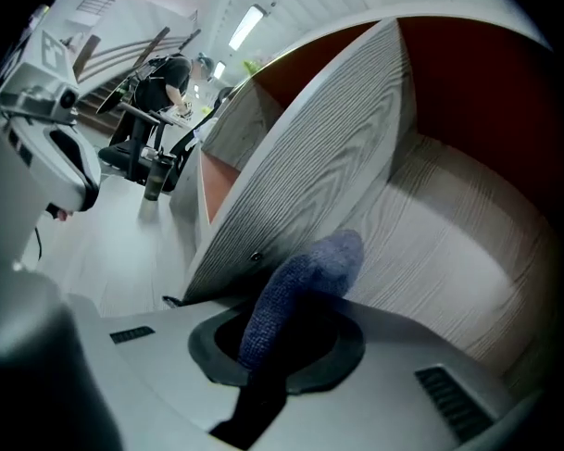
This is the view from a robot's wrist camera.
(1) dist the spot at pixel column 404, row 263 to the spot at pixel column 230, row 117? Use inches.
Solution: Close to 15in.
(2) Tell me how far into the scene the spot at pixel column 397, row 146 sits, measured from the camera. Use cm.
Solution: The spot at pixel column 397, row 146 sits about 10cm away.
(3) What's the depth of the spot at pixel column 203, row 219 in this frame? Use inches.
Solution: It's 3in away.
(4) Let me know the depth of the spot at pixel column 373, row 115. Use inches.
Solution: About 3in.
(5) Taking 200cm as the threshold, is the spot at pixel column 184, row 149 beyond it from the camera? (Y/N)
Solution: N
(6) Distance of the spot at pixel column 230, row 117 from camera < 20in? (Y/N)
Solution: Y
